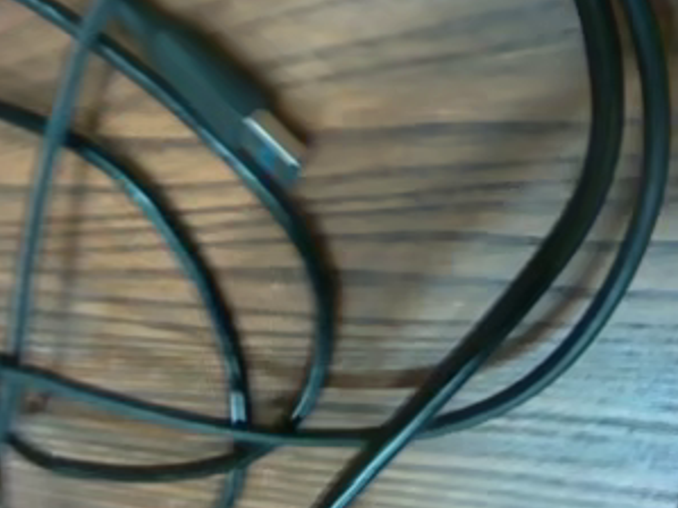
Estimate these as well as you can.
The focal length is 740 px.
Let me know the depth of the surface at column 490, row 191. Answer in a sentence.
The distance between the lens and the surface at column 490, row 191 is 0.139 meters.
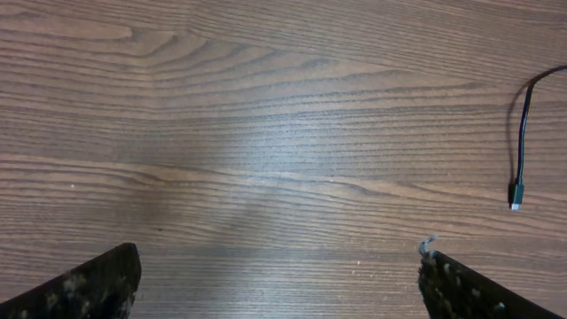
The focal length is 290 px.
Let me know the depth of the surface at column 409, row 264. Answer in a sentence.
The distance between the lens and the surface at column 409, row 264 is 0.300 meters.
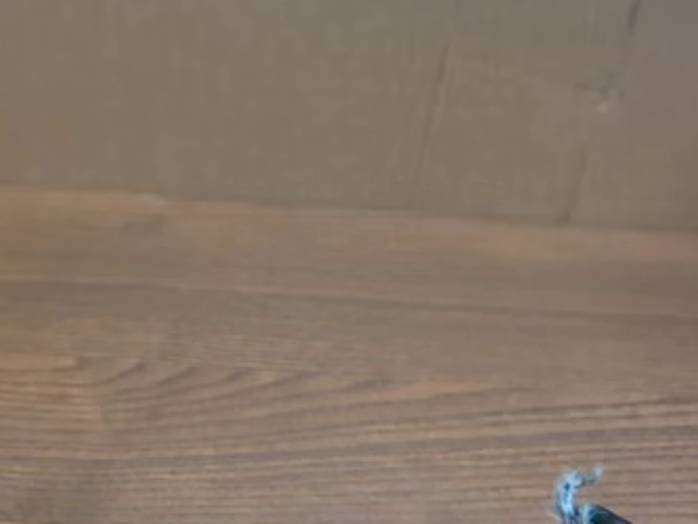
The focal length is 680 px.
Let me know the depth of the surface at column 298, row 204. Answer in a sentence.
The distance between the lens and the surface at column 298, row 204 is 0.627 meters.
